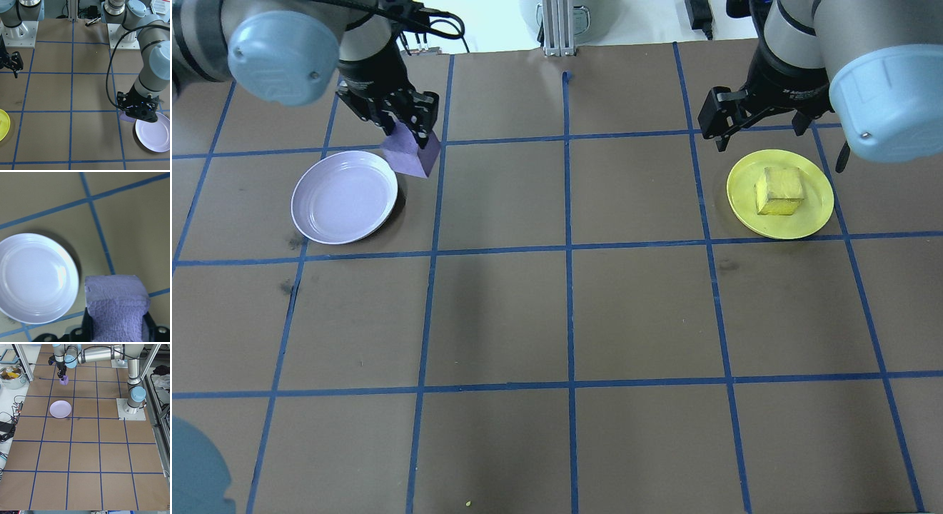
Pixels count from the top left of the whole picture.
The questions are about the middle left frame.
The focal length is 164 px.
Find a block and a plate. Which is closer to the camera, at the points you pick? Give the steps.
Block: pixel (115, 310), depth ≈ 13.6 cm
Plate: pixel (30, 278), depth ≈ 36.4 cm
Depths: 13.6 < 36.4
Closer to the camera: block
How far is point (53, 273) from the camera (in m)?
0.362
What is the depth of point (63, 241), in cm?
35.4
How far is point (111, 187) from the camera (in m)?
0.337
